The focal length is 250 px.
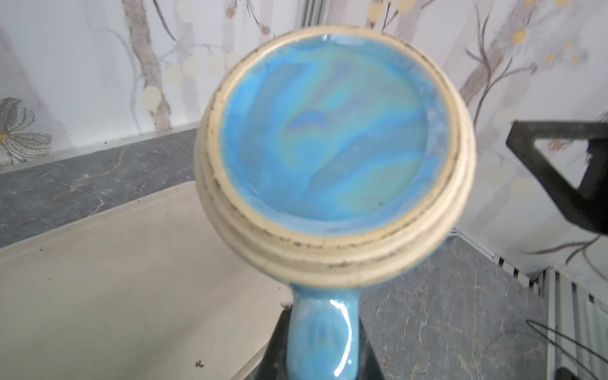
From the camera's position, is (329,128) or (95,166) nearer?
(329,128)

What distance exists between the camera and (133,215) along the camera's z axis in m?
0.367

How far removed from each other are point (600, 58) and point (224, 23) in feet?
2.156

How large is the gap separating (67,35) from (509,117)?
738 millimetres

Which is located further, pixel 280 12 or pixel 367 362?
pixel 280 12

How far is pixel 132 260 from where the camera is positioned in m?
0.324

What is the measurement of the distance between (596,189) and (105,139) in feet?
2.132

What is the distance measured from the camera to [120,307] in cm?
28.8

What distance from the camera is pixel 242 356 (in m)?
0.279

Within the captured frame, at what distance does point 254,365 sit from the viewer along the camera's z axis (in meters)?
0.273

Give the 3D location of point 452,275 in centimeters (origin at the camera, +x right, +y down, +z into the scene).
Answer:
(25.8, 13.8, 41.7)

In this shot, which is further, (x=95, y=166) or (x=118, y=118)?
(x=118, y=118)

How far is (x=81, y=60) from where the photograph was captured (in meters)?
0.401

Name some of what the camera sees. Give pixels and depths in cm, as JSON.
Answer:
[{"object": "tray", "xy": [91, 287], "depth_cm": 29.7}, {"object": "mug", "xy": [326, 144], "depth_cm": 7.1}]

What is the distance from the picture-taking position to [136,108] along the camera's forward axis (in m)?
0.490

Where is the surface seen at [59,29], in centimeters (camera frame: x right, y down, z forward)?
(-34.3, -21.3, 36.8)

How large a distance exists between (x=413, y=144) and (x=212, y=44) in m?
0.576

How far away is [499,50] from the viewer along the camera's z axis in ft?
1.358
